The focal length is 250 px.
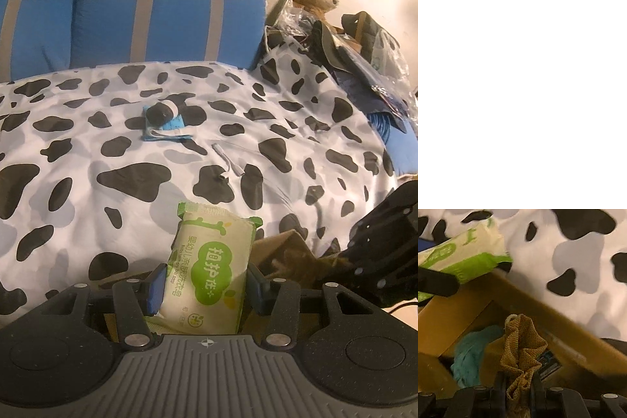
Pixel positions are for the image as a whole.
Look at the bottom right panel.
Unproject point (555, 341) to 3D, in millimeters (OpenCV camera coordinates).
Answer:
(41, 34, 306)

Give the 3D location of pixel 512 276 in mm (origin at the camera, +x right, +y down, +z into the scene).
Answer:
(-14, -51, 342)

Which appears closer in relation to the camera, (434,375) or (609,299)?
(609,299)

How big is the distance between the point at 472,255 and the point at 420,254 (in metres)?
0.059

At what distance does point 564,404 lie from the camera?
0.269ft

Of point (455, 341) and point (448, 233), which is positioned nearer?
point (455, 341)

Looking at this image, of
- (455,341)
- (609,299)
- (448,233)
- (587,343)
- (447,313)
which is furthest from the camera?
(448,233)

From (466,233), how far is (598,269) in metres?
0.168

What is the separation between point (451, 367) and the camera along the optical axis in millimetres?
325

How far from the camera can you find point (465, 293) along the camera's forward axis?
343 millimetres

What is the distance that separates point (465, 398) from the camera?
8.6 cm

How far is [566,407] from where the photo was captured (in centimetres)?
7.9

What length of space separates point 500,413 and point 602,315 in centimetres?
21.7

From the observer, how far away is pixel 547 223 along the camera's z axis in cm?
33.8

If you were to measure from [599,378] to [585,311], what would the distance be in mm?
91

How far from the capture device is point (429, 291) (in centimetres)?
16.6

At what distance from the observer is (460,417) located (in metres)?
0.072

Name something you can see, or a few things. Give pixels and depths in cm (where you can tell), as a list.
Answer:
- open cardboard box (420, 353): 33.3 cm
- teal cloth (471, 353): 32.0 cm
- bunched brown mesh cloth (524, 346)
- pack (467, 253): 17.8 cm
